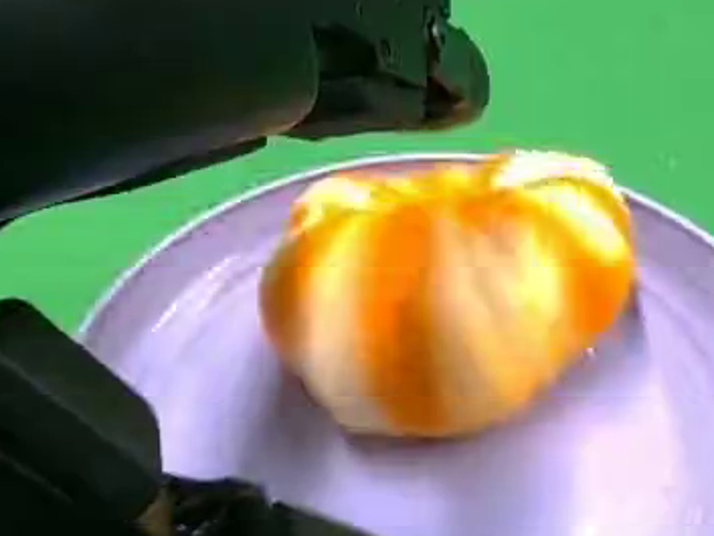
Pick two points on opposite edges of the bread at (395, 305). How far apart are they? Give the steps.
Actual size ~ 10.0 cm
Edges: (264, 322), (635, 274)
Apparent size = sqrt((635 - 264)**2 + (322 - 274)**2) = 374 px
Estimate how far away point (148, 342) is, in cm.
24.7
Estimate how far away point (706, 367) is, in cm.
22.2
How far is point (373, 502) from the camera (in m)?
0.208
